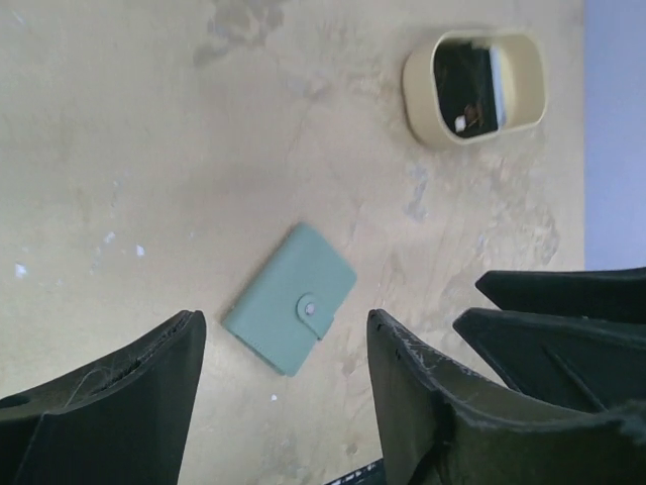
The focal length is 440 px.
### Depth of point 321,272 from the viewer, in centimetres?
36.9 centimetres.

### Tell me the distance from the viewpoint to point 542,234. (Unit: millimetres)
586 millimetres.

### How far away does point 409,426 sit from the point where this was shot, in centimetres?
8.7 centimetres.

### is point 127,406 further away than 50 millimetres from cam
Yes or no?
Yes.

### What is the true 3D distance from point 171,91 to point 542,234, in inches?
19.6 inches.

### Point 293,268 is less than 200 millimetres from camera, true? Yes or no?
No.

